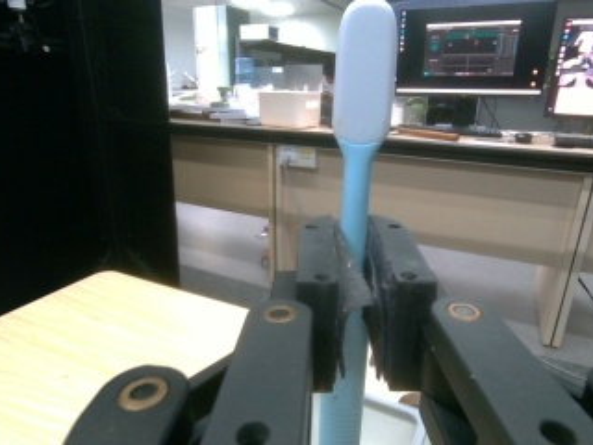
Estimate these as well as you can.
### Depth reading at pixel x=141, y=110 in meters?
about 1.37 m

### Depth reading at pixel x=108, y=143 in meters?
about 1.43 m

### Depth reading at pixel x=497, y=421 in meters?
about 0.05 m

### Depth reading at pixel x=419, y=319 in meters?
about 0.08 m

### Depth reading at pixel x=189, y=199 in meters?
about 1.99 m

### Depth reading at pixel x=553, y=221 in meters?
about 1.31 m

